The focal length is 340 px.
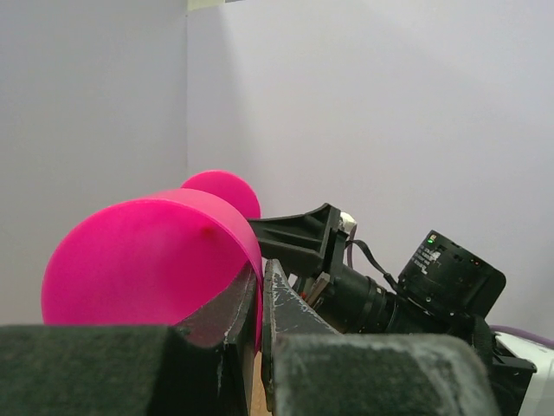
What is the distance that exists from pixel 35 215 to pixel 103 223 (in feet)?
2.070

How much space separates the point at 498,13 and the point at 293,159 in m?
0.453

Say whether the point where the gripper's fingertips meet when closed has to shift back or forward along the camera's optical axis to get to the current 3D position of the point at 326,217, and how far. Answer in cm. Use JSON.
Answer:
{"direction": "forward", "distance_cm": 14.9}

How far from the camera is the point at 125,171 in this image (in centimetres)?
76.8

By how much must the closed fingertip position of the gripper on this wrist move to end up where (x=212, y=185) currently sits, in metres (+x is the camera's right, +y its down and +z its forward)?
(-0.047, -0.046, 0.122)

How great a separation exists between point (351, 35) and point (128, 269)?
68.8 cm

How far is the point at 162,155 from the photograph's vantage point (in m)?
0.850

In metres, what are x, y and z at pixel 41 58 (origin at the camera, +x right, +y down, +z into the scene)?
(-0.426, -0.270, 0.590)

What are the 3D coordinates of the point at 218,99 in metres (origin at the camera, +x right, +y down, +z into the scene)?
(-0.157, -0.279, 0.840)

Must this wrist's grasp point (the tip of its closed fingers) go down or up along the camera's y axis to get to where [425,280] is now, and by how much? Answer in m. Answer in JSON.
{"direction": "down", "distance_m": 0.030}

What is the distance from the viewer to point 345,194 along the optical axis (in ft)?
2.396

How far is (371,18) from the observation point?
2.145ft

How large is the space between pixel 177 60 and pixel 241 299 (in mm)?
880

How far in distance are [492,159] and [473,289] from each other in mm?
441

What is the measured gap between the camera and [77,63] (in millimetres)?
641

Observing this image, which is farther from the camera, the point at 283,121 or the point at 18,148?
the point at 283,121

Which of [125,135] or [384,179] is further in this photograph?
[125,135]

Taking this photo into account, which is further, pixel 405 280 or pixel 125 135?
pixel 125 135

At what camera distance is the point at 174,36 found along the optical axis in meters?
0.820

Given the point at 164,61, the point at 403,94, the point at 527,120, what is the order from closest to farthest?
the point at 527,120
the point at 403,94
the point at 164,61

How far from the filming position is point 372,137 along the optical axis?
68.8 centimetres

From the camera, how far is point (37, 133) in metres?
0.605

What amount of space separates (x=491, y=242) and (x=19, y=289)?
2.895 feet

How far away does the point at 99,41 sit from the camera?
671 mm

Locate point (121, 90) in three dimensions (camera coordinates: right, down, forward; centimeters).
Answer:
(-34.9, -26.2, 72.8)

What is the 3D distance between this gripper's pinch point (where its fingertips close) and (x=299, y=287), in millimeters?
127

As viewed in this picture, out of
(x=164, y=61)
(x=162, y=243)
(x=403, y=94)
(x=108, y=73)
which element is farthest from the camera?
(x=164, y=61)
